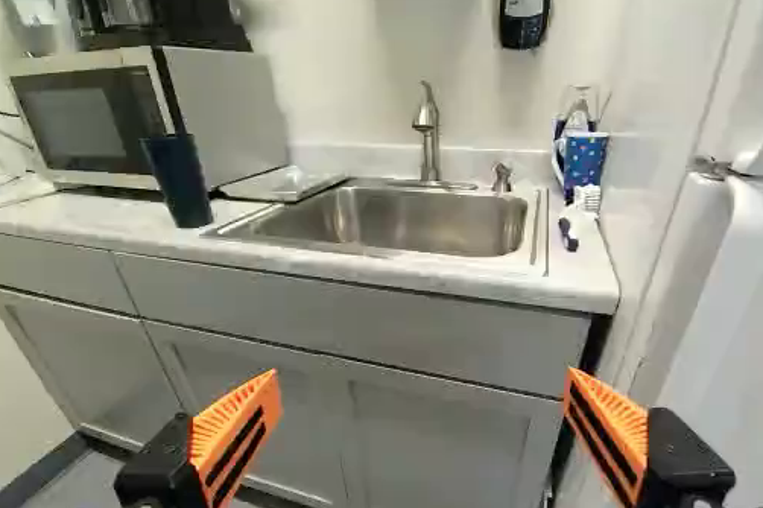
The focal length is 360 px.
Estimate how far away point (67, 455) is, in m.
1.125
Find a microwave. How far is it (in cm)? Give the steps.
Pixel: (90, 104)
Edges: (148, 47), (148, 187)
Apparent size = 187 - 47 = 140 px
True size ≈ 29.0 cm
Distance from the camera = focal length * true size / apparent size = 360 * 29.0 / 140 = 74.6 cm
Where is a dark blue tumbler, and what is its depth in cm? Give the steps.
Pixel: (174, 161)
Edges: (166, 136), (190, 227)
Apparent size = sqrt((190 - 166)^2 + (227 - 136)^2) = 94 px
True size ≈ 16.2 cm
Distance from the camera = focal length * true size / apparent size = 360 * 16.2 / 94 = 62.0 cm
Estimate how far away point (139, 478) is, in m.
0.103
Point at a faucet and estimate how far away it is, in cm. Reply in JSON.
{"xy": [427, 114], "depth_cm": 86.0}
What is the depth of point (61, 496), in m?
1.009
